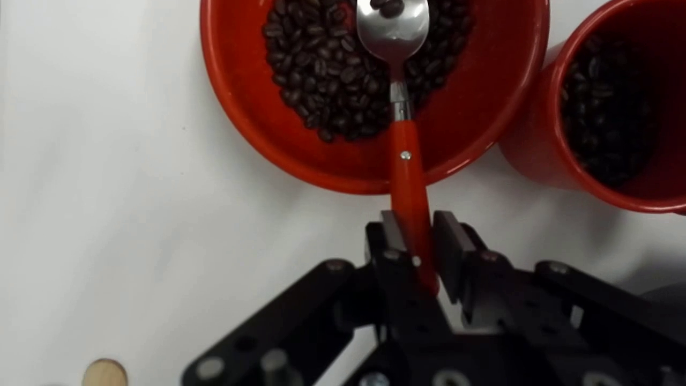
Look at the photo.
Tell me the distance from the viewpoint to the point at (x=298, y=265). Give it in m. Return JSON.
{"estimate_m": 0.247}

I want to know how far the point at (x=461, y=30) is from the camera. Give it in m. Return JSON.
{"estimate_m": 0.220}

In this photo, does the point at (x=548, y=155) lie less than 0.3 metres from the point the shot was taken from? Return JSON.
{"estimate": true}

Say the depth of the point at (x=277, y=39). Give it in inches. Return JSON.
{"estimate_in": 8.6}

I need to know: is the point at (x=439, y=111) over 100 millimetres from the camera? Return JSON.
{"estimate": true}

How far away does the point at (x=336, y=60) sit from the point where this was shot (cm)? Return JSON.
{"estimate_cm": 22.2}

